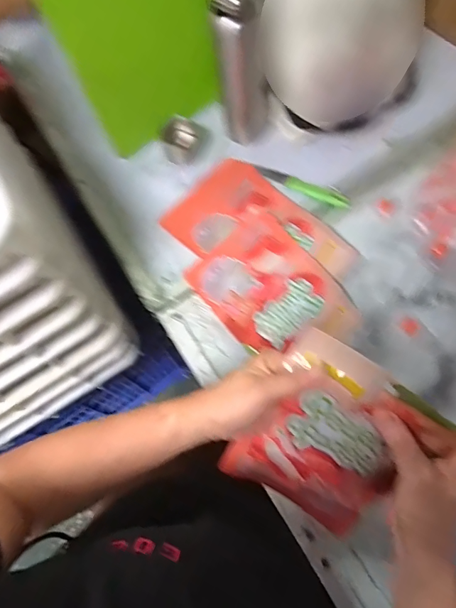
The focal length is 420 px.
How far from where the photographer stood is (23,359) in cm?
57.9

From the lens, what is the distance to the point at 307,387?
36.4 cm

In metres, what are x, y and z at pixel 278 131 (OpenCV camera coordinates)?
(0.083, -0.284, 0.692)

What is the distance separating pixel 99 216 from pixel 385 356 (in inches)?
19.66

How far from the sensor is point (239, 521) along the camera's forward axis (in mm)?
566

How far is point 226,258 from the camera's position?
1.999ft

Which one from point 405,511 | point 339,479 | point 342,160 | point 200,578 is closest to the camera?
point 405,511

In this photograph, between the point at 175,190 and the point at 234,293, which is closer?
the point at 234,293

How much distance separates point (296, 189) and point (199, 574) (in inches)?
22.07

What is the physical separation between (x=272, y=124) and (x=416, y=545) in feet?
1.991

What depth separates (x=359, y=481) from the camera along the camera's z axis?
38.8cm

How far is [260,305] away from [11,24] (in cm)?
77.7

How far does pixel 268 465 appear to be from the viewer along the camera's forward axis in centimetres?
43.8

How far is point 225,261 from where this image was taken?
60.8 cm

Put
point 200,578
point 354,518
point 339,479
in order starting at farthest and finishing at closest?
point 200,578 > point 354,518 > point 339,479

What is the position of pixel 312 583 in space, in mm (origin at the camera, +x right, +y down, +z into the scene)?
(99, 330, 495)

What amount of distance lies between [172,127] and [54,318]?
14.42 inches

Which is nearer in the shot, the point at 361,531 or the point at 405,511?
the point at 405,511

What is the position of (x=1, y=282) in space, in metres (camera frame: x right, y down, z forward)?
(-0.236, -0.023, 0.438)

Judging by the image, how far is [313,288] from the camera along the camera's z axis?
1.881 ft

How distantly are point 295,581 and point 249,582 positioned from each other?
5.9 centimetres

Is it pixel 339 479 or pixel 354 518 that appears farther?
pixel 354 518

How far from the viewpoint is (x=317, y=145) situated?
2.283ft
